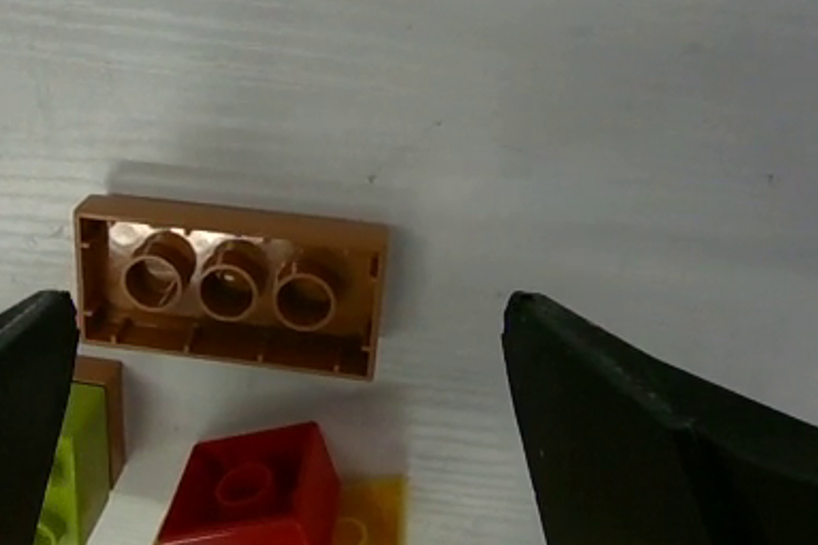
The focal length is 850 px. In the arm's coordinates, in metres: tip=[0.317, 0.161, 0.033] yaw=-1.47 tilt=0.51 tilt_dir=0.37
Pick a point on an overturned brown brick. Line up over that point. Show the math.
Overturned brown brick: at (231, 287)
Going straight down, the gripper lands at: (301, 262)
Offset right in the picture ≈ -0.016 m
Offset up in the picture ≈ -0.009 m
Picture right, in the arm's axes = (cos(yaw), sin(yaw)) = (cos(-1.47), sin(-1.47)) = (0.101, -0.995)
Picture up, in the arm's axes = (-sin(yaw), cos(yaw)) = (0.995, 0.101)
Move = offset right × picture right + offset up × picture up = -0.016 × (0.101, -0.995) + (-0.009) × (0.995, 0.101) = (-0.011, 0.015) m
Goal = tip + move = (0.317, 0.161) + (-0.011, 0.015) = (0.306, 0.176) m
Distance to move = √((-0.011)² + 0.015²) = 0.019 m
Already lined up (within 0.02 m)? 0.019 < 0.02, so yes
